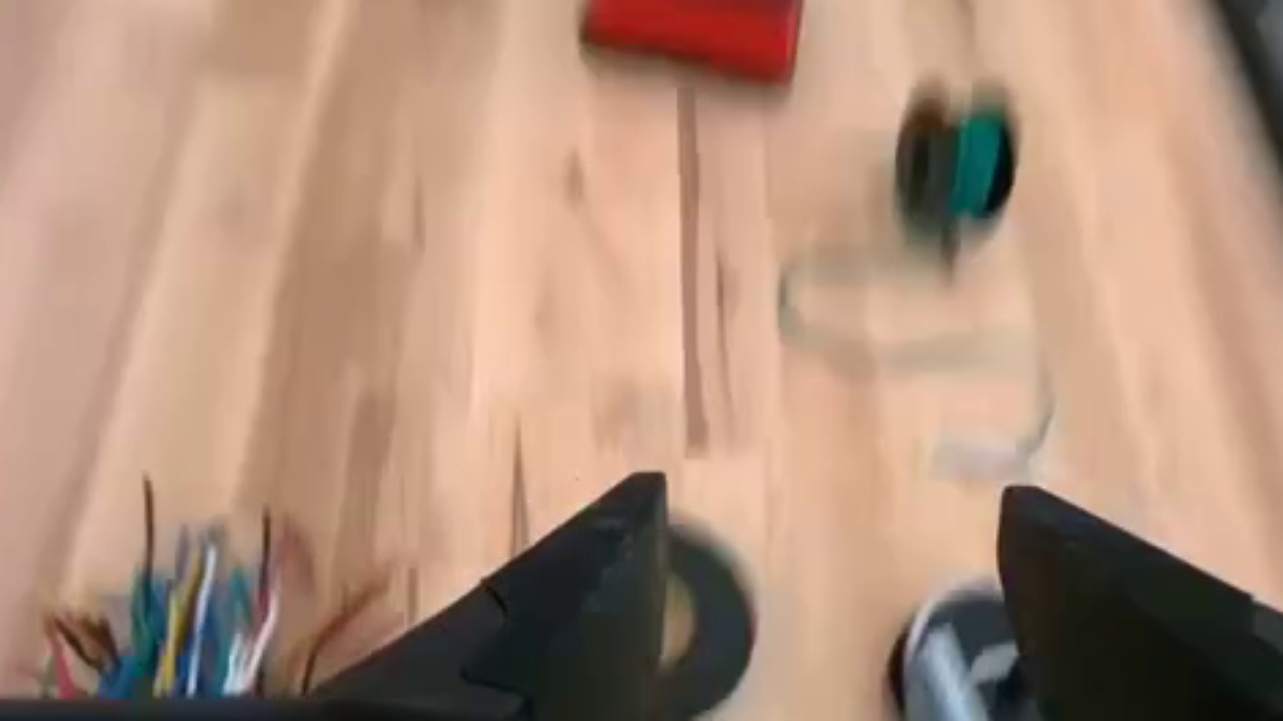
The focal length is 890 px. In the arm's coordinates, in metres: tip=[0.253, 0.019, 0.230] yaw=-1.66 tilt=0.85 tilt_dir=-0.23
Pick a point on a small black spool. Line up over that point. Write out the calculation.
Small black spool: at (702, 673)
Spot straight below the gripper: (690, 712)
Offset right in the picture ~ 0.004 m
Offset up in the picture ~ 0.013 m
Picture right, in the arm's axes = (cos(yaw), sin(yaw)) = (cos(-1.66), sin(-1.66)) = (-0.089, -0.996)
Picture up, in the arm's axes = (-sin(yaw), cos(yaw)) = (0.996, -0.089)
Move = offset right * picture right + offset up * picture up = 0.004 * (-0.089, -0.996) + 0.013 * (0.996, -0.089) = (0.013, -0.005) m
Target = tip + move = (0.253, 0.019) + (0.013, -0.005) = (0.266, 0.014) m
Length of the move = sqrt(0.013**2 + (-0.005)**2) = 0.014 m
Lined up already (within 0.02 m)? 0.014 < 0.02, so yes
